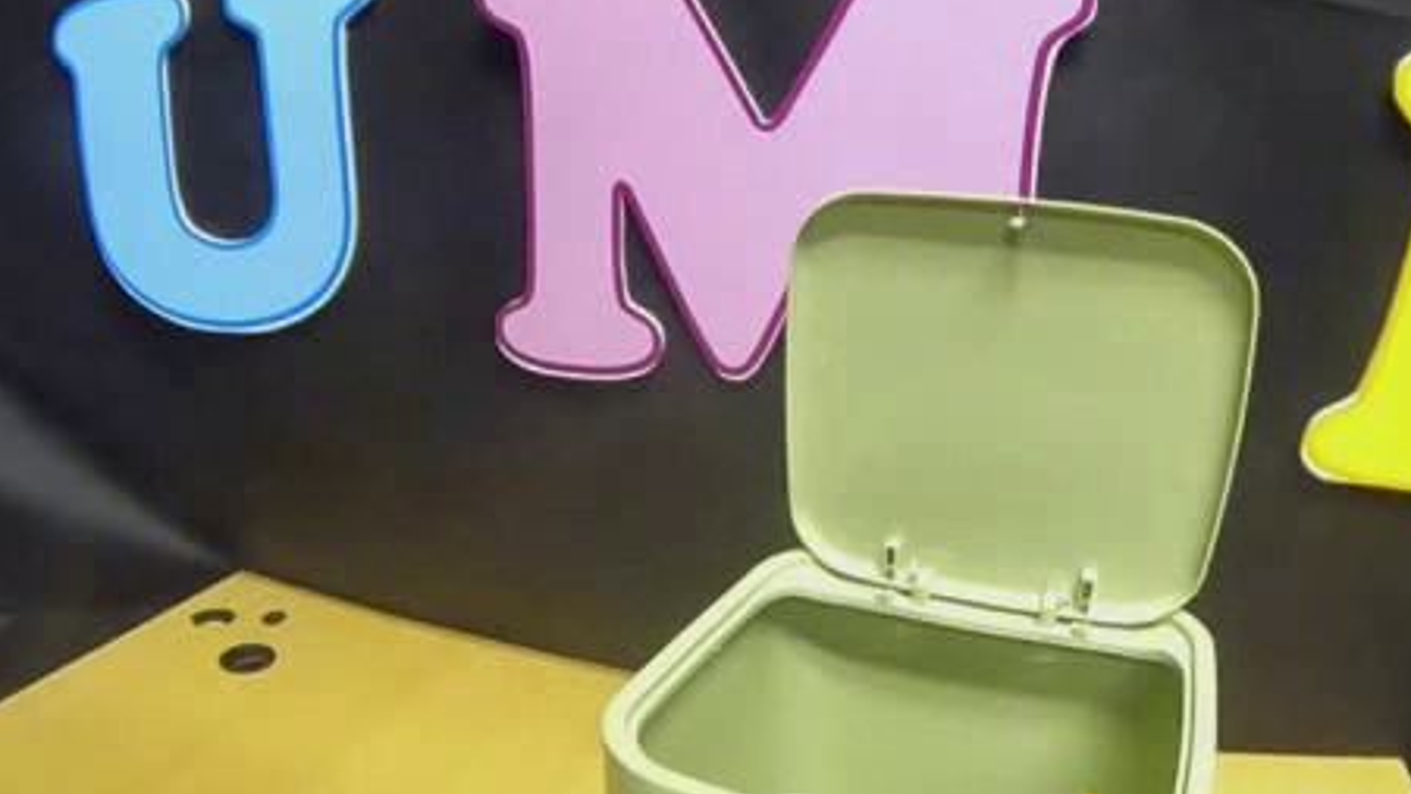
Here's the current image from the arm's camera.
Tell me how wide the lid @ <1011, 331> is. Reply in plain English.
Roughly 19.0 cm.
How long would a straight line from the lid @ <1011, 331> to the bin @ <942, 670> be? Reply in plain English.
18.8 cm
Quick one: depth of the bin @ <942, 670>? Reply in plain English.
45.7 cm, roughly.
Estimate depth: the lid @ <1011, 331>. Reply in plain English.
The depth is 39.1 cm.
